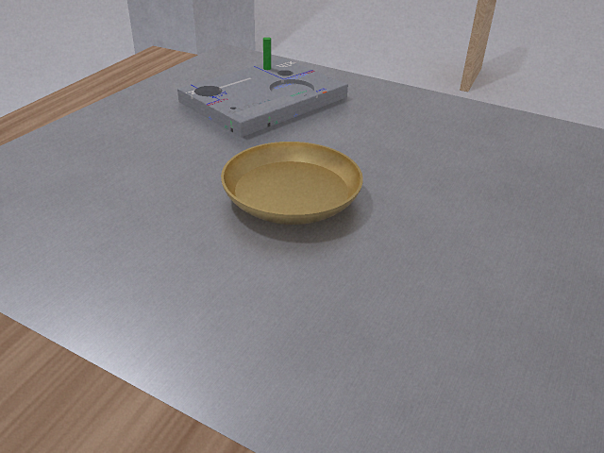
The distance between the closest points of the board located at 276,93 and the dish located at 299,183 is 44 mm.
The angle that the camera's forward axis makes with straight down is 54°.
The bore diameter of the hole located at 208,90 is 23 mm.
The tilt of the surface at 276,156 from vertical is 39°.
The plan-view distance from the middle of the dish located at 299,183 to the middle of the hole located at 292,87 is 151 mm.
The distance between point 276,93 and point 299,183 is 140 mm.
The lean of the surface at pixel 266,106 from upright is 90°.
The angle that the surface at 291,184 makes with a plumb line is 90°.
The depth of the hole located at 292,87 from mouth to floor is 4 mm.
